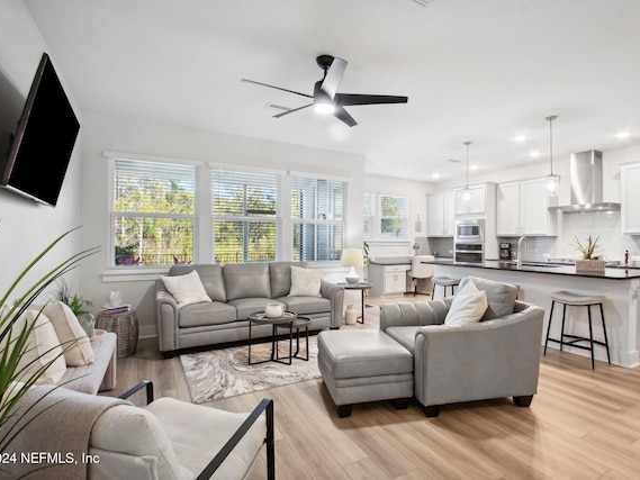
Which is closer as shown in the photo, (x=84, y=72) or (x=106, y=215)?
(x=84, y=72)

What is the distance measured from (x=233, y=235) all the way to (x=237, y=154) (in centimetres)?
118

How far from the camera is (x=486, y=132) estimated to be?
4581 mm

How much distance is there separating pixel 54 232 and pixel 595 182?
7.10 metres

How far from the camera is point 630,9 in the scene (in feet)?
7.01

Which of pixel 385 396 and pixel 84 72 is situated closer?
pixel 385 396

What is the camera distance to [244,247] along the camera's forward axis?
5154 millimetres

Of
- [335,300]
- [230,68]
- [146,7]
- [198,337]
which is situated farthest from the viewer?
[335,300]

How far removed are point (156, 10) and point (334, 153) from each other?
3.69 meters

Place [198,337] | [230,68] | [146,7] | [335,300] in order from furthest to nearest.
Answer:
[335,300] > [198,337] > [230,68] > [146,7]

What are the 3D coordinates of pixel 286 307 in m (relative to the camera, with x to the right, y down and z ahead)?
(-0.41, 0.84, 4.28)

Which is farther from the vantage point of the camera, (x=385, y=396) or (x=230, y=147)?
(x=230, y=147)

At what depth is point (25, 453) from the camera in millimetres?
995

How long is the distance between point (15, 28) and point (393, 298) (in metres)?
6.47

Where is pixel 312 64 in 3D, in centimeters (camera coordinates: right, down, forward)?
(-6, -152, 299)

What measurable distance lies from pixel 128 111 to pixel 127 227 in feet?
4.66

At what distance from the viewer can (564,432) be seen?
2.19 metres

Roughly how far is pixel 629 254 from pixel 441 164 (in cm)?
329

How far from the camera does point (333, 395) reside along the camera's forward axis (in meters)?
2.45

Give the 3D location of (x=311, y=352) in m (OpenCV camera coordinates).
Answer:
(-0.09, 1.24, 3.78)

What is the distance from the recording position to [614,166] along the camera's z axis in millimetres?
5208

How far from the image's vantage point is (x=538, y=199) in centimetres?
609

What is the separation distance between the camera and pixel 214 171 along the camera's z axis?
4.94 meters
